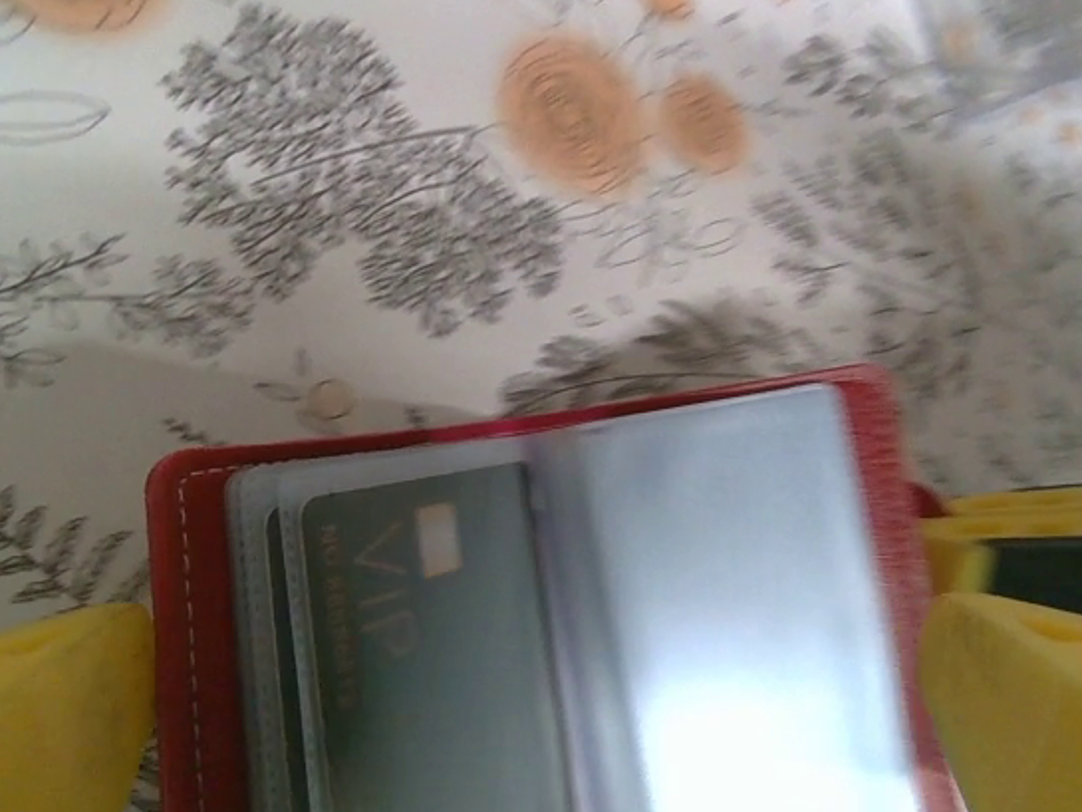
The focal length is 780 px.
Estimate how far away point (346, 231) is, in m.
0.152
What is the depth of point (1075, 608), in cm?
14.0
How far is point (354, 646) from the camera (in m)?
0.099
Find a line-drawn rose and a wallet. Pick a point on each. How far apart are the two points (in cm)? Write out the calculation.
Line-drawn rose: pixel (566, 100), depth ≈ 18.6 cm
Wallet: pixel (729, 572), depth ≈ 12.6 cm
Difference across the image ≈ 9.9 cm
Depth difference = 18.6 − 12.6 = 6.0 cm
Straight-line distance = √(difference across the image² + depth difference²) = √(9.9² + 6.0²) = 11.6 cm
